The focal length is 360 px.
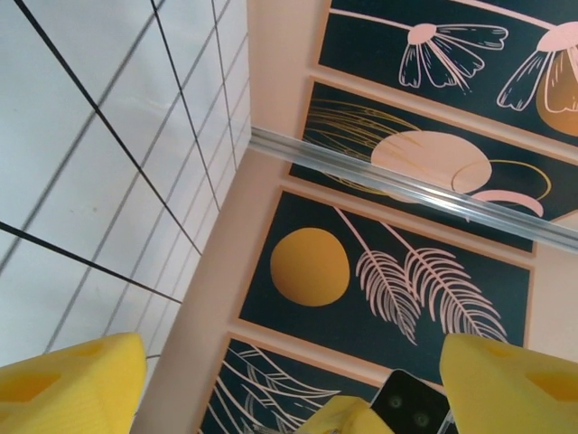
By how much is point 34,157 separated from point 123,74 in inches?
3.92

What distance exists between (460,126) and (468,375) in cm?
65.4

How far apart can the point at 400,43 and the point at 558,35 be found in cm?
19.3

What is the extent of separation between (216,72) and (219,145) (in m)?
0.145

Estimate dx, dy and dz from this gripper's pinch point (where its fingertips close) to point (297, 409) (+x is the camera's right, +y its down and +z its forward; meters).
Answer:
(0.019, 0.343, 0.611)

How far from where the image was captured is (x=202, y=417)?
2.243ft

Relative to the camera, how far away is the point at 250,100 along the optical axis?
0.702 m

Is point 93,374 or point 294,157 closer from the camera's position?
point 93,374

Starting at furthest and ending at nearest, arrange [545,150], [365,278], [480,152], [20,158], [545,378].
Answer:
[365,278]
[480,152]
[545,150]
[20,158]
[545,378]

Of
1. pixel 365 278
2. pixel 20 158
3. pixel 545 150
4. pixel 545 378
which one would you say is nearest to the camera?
pixel 545 378

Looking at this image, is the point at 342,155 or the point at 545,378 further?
the point at 342,155

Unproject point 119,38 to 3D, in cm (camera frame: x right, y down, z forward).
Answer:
(-12.2, -13.1, 25.8)

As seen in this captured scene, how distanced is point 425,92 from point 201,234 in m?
0.467

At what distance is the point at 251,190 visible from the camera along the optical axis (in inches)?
33.19

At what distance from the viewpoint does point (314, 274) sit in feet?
2.603

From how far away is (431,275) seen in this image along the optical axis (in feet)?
2.660

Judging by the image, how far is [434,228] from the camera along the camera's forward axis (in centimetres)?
84.7

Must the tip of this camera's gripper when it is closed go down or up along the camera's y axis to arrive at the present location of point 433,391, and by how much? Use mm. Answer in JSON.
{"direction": "down", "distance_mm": 76}

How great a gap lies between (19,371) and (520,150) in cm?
76.9

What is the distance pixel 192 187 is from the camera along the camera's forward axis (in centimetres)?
53.1

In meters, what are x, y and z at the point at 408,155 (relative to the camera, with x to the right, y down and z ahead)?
(0.262, -0.138, 0.769)

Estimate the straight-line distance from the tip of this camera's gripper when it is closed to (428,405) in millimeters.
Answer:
174

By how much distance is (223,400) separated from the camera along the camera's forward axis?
0.698 m

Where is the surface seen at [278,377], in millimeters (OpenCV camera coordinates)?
(-17, 320, 721)

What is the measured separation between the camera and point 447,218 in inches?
33.73

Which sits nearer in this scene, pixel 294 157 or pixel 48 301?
pixel 48 301

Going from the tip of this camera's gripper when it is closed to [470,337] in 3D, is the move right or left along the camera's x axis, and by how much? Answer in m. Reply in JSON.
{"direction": "right", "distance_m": 0.042}
